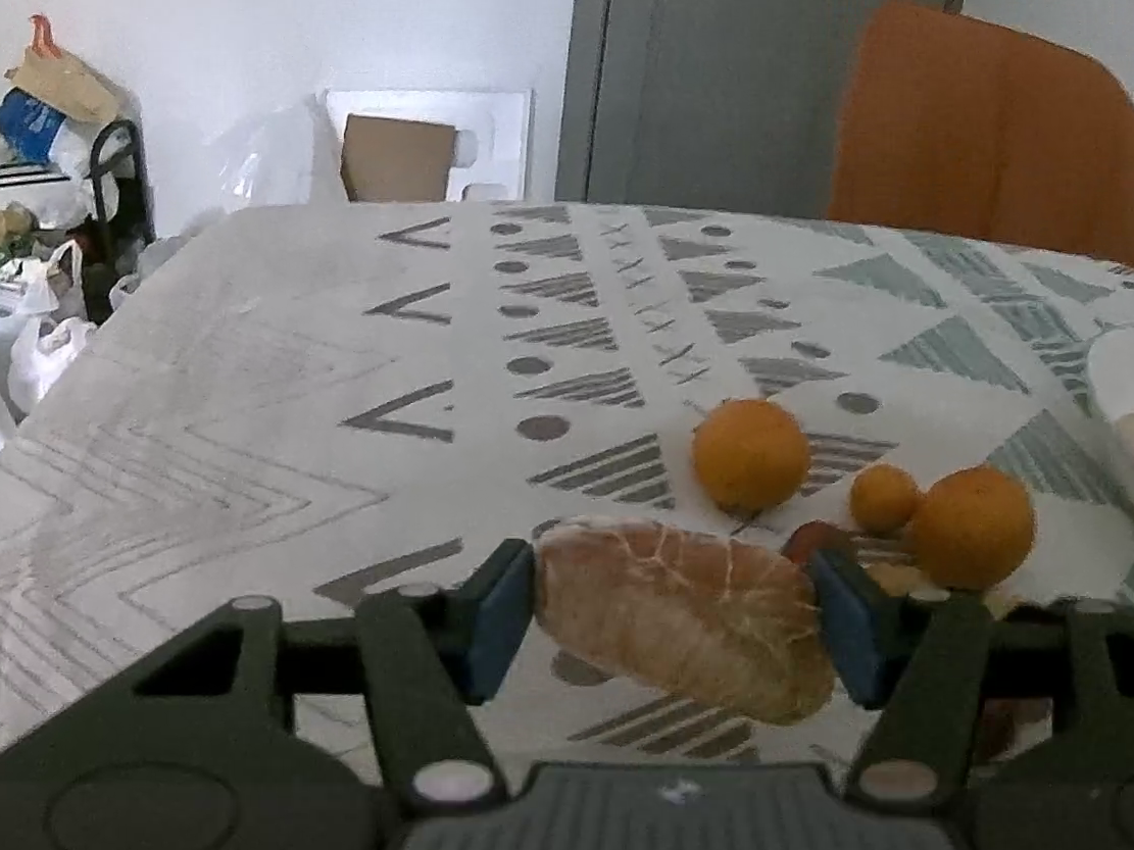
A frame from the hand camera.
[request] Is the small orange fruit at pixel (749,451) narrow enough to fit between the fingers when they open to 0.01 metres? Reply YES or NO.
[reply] NO.
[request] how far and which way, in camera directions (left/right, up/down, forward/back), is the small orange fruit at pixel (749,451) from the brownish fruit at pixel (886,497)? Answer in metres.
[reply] Left: 0.046 metres, up: 0.016 metres, back: 0.005 metres.
